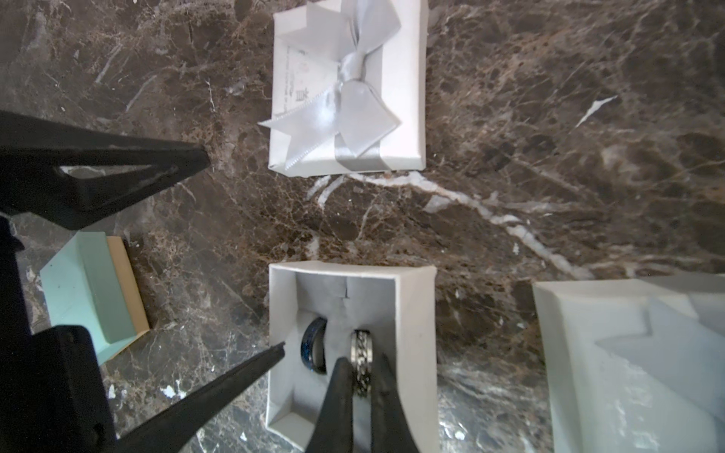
Report the depth value at the point at (443,234). Report lengths in millimeters. Leave out the unit.
Answer: 130
Where along the depth axis is the point at (550,14), counting from the camera in millimeters? Leave out the unit.
Answer: 121
Tell me how far into the scene the point at (602,99) sits, measured from the camera. Report lengths in millimeters. Leave out the unit.
Answer: 113
So how far away from us is the point at (338,72) in this picture in millimeters? Leave out the unit.
Answer: 110
